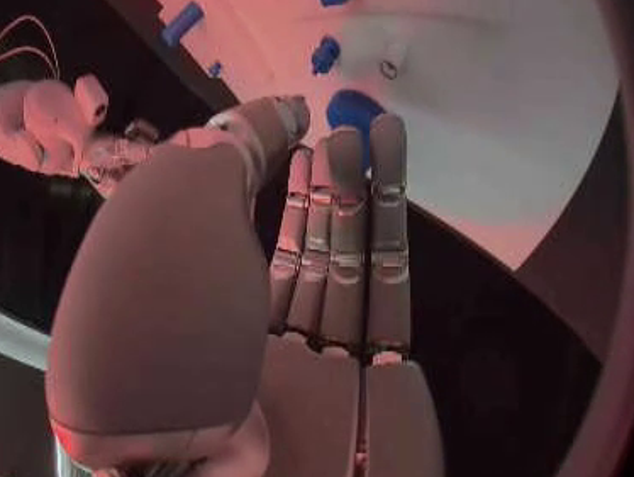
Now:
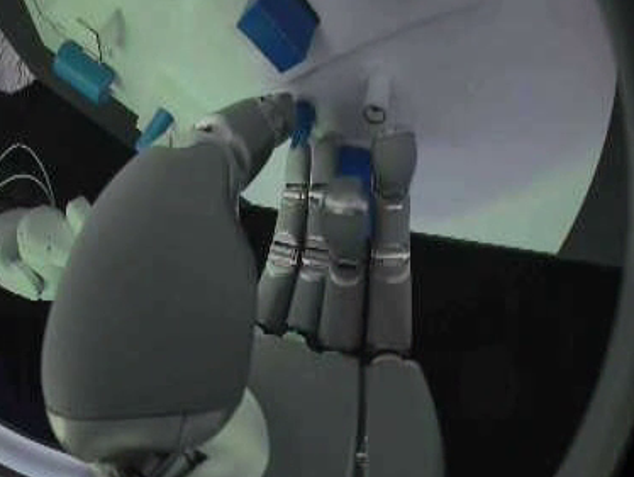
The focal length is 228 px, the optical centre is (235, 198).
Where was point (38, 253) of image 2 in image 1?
[44, 125]
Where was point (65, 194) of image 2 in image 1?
[69, 71]
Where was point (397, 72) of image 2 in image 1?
[415, 45]
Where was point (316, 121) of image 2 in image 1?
[339, 57]
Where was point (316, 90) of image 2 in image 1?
[347, 31]
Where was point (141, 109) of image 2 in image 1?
[169, 0]
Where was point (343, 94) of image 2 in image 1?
[367, 44]
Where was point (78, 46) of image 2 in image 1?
out of view
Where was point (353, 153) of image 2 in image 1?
[362, 98]
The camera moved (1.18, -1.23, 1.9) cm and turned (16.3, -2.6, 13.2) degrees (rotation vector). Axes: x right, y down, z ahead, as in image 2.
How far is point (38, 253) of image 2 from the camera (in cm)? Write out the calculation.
In image 1: (44, 125)
Lens distortion: too large to triangulate
Depth by eye ~ 24.8 cm
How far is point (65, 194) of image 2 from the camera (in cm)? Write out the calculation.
In image 1: (69, 71)
Lens distortion: too large to triangulate
Depth by eye ~ 52.7 cm
